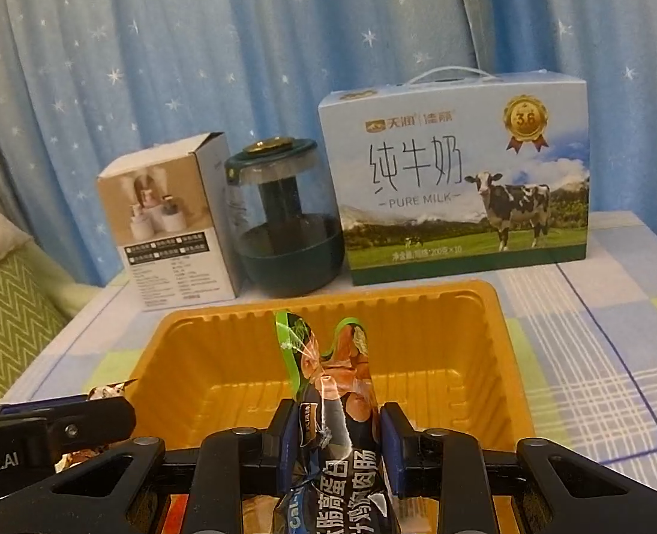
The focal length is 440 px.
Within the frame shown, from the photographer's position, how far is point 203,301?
53.5 centimetres

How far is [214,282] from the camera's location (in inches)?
20.64

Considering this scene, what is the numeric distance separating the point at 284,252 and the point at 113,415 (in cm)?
33.9

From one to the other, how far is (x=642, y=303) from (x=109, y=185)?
23.19 inches

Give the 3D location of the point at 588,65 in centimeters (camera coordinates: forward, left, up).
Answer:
(49.7, -35.2, 28.5)

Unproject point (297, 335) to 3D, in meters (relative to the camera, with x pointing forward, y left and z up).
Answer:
(0.158, 0.011, -0.024)

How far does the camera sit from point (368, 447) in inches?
4.79

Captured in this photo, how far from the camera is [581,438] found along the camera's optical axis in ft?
0.853

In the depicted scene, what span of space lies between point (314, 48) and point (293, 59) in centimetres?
3.9

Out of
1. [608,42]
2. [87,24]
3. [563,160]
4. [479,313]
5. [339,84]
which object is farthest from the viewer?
[87,24]

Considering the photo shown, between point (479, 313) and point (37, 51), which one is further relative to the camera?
point (37, 51)

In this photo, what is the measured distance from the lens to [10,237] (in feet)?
3.298

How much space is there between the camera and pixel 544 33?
52.7 cm

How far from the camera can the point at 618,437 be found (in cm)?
25.0

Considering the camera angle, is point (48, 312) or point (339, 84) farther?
point (48, 312)

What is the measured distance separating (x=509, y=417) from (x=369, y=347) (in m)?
0.143

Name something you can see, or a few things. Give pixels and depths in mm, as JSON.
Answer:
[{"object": "milk carton", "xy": [467, 184], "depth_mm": 438}, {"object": "orange tray", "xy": [512, 370], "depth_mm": 246}, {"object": "star-patterned curtain", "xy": [101, 40], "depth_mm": 805}]

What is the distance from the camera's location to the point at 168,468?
0.272 ft
